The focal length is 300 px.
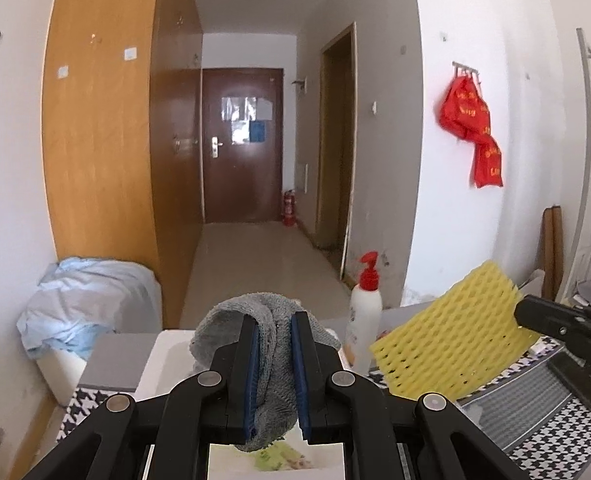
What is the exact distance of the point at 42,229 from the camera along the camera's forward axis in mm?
1051

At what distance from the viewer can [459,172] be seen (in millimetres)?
1419

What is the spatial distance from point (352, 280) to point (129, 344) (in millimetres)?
1940

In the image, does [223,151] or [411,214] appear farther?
[223,151]

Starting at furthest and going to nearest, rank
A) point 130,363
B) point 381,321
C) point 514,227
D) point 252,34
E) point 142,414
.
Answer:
point 252,34, point 514,227, point 381,321, point 130,363, point 142,414

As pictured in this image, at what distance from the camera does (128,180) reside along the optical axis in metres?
1.19

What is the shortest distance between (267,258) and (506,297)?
270.6 cm

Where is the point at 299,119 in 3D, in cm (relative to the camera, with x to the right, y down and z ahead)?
(6.6, -148.6, 349.9)

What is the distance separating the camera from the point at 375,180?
1824 mm

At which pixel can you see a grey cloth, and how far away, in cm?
(268,357), 10.3 cm

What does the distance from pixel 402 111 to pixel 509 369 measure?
1.41 m

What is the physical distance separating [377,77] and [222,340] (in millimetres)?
1928

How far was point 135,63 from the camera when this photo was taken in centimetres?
101.7

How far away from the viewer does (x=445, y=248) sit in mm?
1552

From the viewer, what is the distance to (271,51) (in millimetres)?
3314

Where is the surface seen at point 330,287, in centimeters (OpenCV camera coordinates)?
(27.7, 37.3, 231.0)

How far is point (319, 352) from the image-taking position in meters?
0.09
